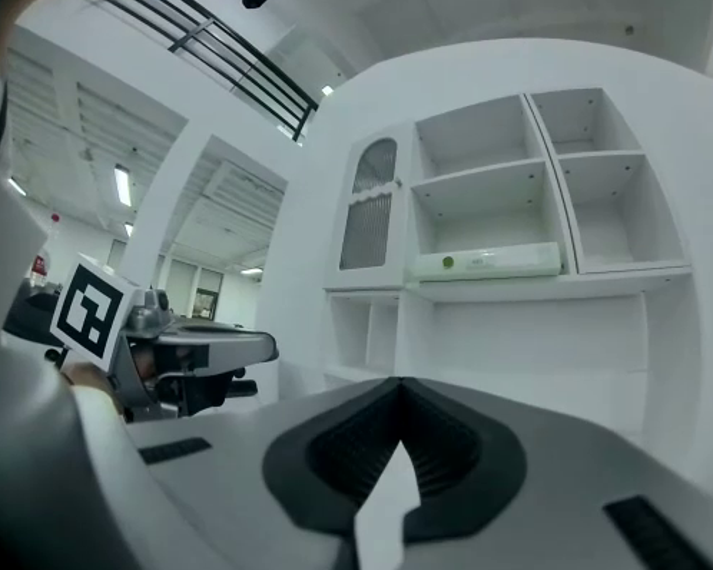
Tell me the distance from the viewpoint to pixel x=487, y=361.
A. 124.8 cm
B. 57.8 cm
B. 57.8 cm

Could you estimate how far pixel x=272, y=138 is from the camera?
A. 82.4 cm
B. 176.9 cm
B. 176.9 cm

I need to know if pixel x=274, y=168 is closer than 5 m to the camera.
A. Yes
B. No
A. Yes

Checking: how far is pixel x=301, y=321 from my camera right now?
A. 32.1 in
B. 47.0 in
B. 47.0 in

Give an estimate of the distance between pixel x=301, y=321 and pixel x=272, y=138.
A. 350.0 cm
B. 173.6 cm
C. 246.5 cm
B. 173.6 cm

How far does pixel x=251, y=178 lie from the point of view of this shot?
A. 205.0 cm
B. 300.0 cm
A. 205.0 cm

